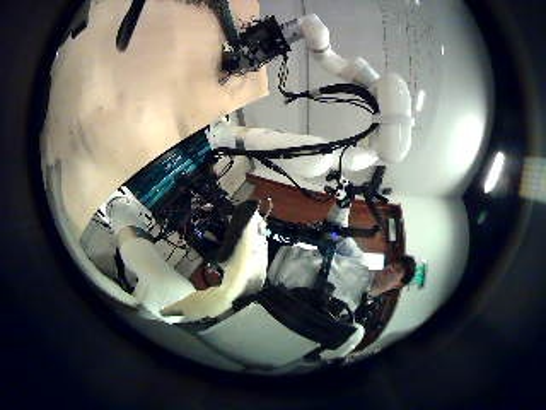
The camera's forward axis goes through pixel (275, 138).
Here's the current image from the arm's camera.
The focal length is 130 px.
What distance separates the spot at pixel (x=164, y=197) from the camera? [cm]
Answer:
~32.1 centimetres
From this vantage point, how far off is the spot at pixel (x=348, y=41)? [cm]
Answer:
~74.6 centimetres
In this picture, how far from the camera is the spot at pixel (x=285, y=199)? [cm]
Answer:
~161.6 centimetres
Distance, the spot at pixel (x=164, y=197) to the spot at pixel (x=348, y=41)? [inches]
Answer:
~54.7 inches
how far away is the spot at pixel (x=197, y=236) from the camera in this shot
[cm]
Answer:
~47.2 centimetres
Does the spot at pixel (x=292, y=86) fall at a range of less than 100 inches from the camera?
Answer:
yes
